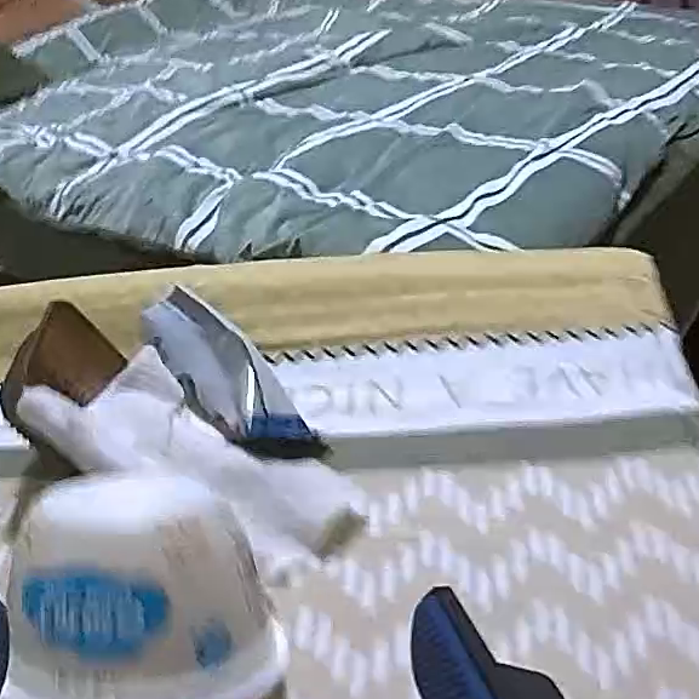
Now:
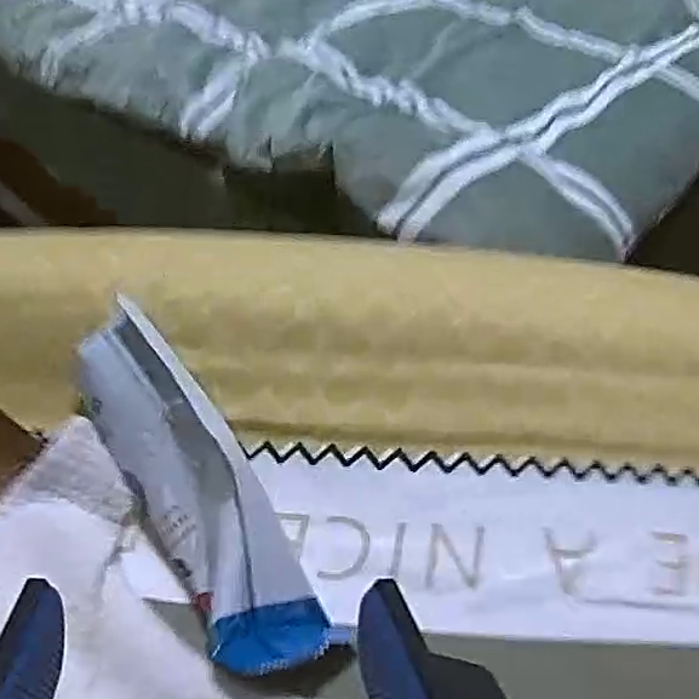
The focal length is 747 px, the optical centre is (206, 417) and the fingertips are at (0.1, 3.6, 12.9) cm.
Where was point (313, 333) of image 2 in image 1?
[288, 292]
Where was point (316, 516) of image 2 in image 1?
[299, 387]
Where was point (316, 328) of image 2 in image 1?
[290, 290]
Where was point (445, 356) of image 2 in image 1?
[369, 295]
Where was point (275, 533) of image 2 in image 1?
[277, 386]
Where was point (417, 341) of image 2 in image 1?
[351, 289]
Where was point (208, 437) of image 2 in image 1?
[231, 333]
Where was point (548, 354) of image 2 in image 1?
[434, 287]
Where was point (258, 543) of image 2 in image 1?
[267, 388]
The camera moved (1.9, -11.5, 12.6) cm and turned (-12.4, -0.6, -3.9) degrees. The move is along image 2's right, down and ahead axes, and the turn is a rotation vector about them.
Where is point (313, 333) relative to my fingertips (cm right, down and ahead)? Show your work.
Match in image 1: (288, 292)
Lens distortion: small
Without the rotation = (288, 292) rotated by (12.4, 0.6, 3.9) degrees = (316, 123)
Shift in y = 123 - 333 = -210 px
Pixels from centre = 123 - 417 = -294 px
Depth = (focal length * move down - pixels from centre * move ahead) / shift = (747 * (-11.5) - (-294) * 12.6) / (-210) = (-8590.5 - (-3704.4)) / (-210) = -4886.1 / (-210) = 23.3 cm
Right of the camera = (x - centre x) * depth / focal length = (313 - 206) * 23.3 / 747 = 3.3 cm
Down from the camera = (y - centre y) * depth / focal length = (333 - 417) * 23.3 / 747 = -2.6 cm
From the fingertips = (right, down, depth) - fingertips = (3.3, -2.6, 23.3) - (0.1, 3.6, 12.9) = (3.2, -6.2, 10.4) cm
Between the fingers? no
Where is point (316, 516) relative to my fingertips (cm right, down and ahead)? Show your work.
Match in image 1: (299, 387)
Lens distortion: small
Without the rotation = (299, 387) rotated by (12.4, 0.6, 3.9) degrees = (318, 228)
Shift in y = 228 - 516 = -288 px
Pixels from centre = 228 - 417 = -189 px
Depth = (focal length * move down - pixels from centre * move ahead) / shift = (747 * (-11.5) - (-189) * 12.6) / (-288) = (-8590.5 - (-2381.4)) / (-288) = -6209.1 / (-288) = 21.6 cm
Right of the camera = (x - centre x) * depth / focal length = (316 - 206) * 21.6 / 747 = 3.2 cm
Down from the camera = (y - centre y) * depth / focal length = (516 - 417) * 21.6 / 747 = 2.9 cm
From the fingertips = (right, down, depth) - fingertips = (3.2, 2.9, 21.6) - (0.1, 3.6, 12.9) = (3.1, -0.7, 8.7) cm
Between the fingers? no
